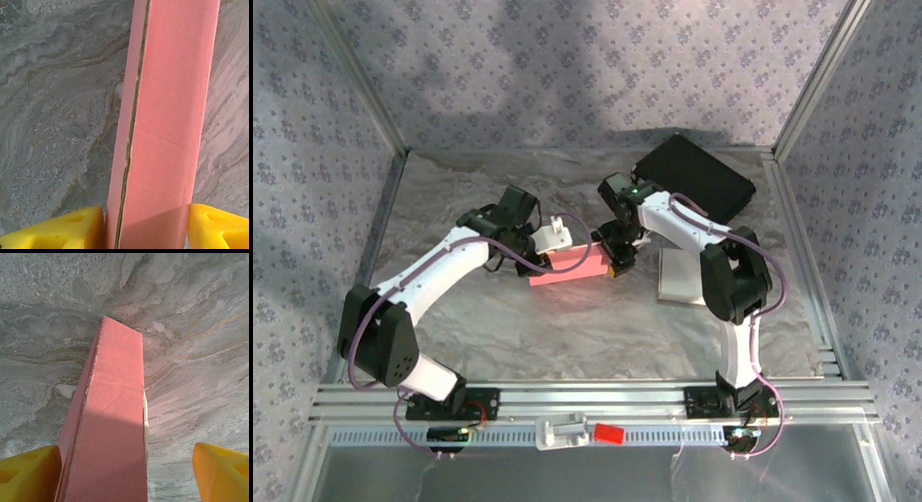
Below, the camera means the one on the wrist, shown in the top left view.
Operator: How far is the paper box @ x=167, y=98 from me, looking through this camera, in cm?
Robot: ~8.0 cm
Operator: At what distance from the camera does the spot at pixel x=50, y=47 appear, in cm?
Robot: ~23.4 cm
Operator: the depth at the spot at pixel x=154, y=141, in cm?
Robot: ~8.0 cm
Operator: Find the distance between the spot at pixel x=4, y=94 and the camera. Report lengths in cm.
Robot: ~24.3 cm
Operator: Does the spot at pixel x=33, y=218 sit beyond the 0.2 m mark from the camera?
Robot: Yes
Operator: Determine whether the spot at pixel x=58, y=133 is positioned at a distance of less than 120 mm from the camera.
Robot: No
